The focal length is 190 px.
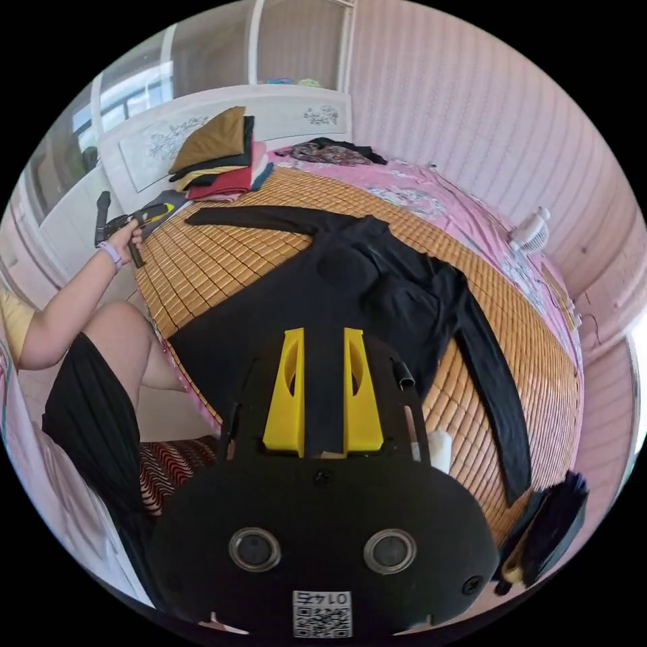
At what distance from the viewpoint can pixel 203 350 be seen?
1.037 ft

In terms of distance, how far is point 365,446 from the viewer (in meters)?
0.058

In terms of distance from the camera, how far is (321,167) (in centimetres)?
85.1

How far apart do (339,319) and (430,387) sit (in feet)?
0.730

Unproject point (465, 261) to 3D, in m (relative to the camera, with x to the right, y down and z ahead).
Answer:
(0.496, -0.237, 0.533)

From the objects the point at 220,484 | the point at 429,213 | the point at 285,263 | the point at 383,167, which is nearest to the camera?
the point at 220,484

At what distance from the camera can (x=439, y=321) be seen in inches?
14.76

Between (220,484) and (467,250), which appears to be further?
(467,250)

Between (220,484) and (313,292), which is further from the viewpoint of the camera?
(313,292)

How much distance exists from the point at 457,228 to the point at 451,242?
0.188 meters

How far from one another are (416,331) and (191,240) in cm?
68.8

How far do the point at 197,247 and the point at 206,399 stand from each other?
0.443 metres

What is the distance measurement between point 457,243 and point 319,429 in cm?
78.7

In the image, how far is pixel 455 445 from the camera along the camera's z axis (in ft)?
0.890

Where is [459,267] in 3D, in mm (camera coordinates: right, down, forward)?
(444, -201, 509)

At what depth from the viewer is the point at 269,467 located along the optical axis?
0.151ft

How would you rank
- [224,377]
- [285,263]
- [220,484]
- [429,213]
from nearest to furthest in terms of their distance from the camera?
1. [220,484]
2. [224,377]
3. [285,263]
4. [429,213]

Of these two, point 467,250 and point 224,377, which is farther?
point 467,250

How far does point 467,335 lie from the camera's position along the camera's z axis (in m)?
0.374

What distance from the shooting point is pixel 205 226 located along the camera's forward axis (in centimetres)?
51.2

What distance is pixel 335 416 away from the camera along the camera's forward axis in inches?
11.23

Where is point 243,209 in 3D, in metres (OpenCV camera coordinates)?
(-0.286, -0.419, 0.554)

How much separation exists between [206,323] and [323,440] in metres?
0.312
